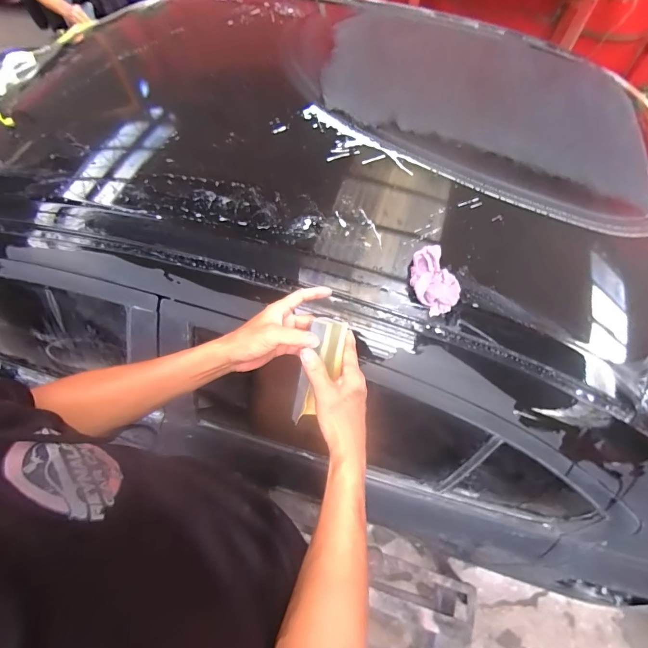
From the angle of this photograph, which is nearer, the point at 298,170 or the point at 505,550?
the point at 505,550

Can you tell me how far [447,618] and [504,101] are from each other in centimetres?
161.2

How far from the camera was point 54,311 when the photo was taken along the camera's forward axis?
80.4cm

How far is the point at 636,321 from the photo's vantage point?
1.712 m

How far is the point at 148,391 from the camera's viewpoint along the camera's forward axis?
18.17 inches

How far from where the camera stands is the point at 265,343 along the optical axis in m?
0.474

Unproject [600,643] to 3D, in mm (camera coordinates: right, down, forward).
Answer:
(1123, 1297, 1489)

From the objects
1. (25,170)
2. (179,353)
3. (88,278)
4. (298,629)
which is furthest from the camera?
(25,170)

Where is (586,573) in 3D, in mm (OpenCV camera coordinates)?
(646, 614, 901)

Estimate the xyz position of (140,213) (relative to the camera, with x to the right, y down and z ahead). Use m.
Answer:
(-0.365, -0.221, 0.730)

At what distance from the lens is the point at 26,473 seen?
0.235m

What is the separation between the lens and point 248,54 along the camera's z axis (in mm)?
1121

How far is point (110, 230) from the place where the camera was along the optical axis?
0.729 meters

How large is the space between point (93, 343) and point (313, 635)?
0.787m

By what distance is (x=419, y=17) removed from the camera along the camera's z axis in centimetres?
106.5

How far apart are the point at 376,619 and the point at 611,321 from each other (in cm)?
155.1

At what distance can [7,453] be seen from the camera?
23.8 centimetres

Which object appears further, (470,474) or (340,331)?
(470,474)

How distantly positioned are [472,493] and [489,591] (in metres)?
1.105

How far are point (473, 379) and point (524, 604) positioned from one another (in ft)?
5.003

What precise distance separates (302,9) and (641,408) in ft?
4.272

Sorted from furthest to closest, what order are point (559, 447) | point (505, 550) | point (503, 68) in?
point (503, 68) → point (505, 550) → point (559, 447)

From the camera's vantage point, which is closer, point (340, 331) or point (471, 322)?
point (340, 331)
